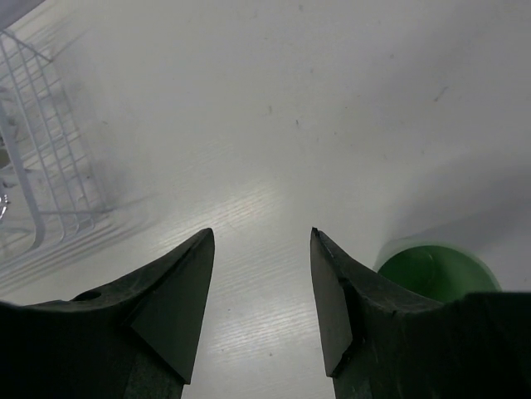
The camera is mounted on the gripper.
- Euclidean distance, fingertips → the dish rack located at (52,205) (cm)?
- 44 cm
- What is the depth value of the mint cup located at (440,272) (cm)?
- 32 cm
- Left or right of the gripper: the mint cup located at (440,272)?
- Right
